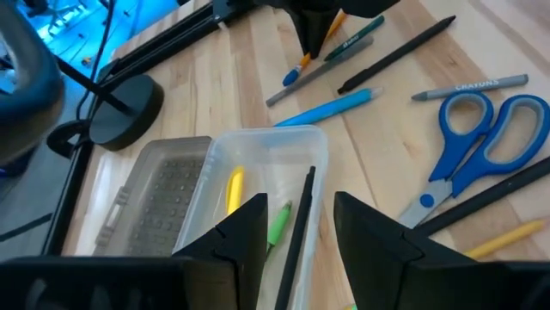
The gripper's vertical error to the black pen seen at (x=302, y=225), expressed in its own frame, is 90 mm down.
